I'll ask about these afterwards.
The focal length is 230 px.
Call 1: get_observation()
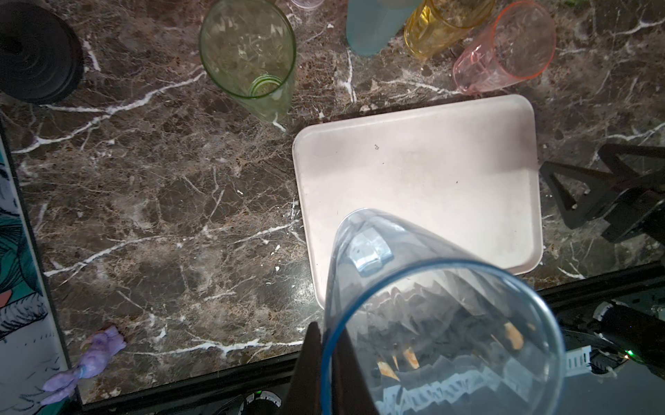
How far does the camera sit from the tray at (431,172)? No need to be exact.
37 centimetres
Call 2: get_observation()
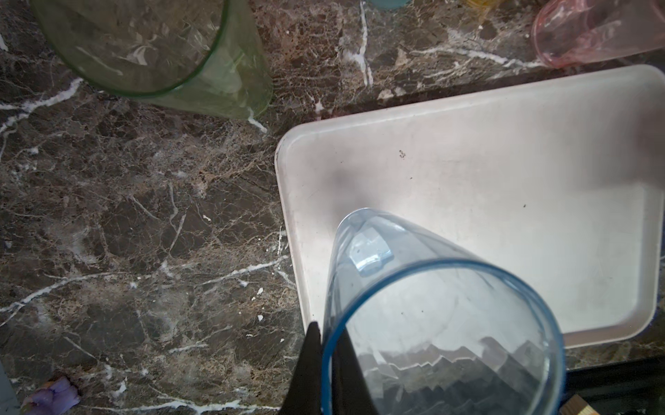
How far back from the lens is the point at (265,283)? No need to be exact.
26 centimetres
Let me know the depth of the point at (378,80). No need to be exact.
23 centimetres
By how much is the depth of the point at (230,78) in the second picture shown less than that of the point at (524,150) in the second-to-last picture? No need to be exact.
25 centimetres
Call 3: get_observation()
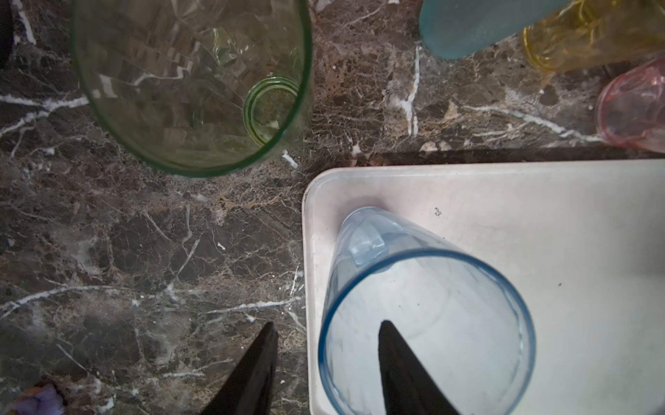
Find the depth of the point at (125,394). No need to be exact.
27 centimetres
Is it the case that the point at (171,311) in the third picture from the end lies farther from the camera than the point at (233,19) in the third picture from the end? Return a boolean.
True
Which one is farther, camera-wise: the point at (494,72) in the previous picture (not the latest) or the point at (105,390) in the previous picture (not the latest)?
The point at (105,390) in the previous picture (not the latest)
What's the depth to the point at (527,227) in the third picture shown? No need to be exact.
22 centimetres
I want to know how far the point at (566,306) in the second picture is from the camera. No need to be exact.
26 centimetres
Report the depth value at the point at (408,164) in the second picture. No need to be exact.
24 centimetres
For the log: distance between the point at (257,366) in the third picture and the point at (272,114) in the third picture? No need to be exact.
19 centimetres
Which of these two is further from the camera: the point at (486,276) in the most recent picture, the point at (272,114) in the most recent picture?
The point at (272,114) in the most recent picture
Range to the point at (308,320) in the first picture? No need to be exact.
37 centimetres
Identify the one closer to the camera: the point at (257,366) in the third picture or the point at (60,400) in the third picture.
The point at (257,366) in the third picture
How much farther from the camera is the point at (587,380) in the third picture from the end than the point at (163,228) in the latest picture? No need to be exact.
19 centimetres
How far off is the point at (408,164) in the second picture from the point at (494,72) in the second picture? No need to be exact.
12 centimetres
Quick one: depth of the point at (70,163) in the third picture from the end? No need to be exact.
32 centimetres
